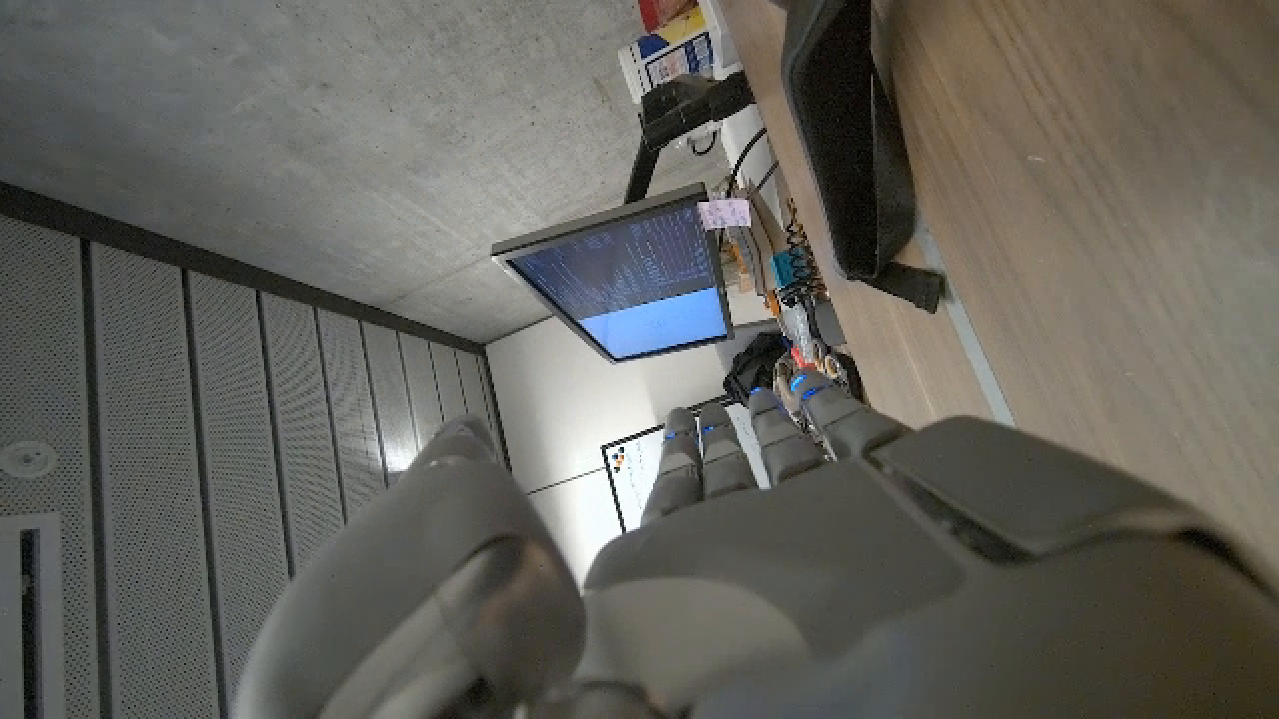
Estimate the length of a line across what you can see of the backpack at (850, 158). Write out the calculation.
Physical size ≈ 6.0 cm
Opposite edges: (811, 169), (906, 145)
Size in the image = √((906 − 811)² + (169 − 145)²) = 98 px
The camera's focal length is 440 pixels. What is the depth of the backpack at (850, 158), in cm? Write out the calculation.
Distance = focal length × physical size ÷ size in the image = 440 × 6.0 ÷ 98 = 26.9 cm
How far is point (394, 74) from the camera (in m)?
1.070
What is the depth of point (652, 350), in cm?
118.6
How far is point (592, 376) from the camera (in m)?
2.538
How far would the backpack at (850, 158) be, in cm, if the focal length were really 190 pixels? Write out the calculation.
Distance = focal length × physical size ÷ size in the image = 190 × 6.0 ÷ 98 = 11.6 cm
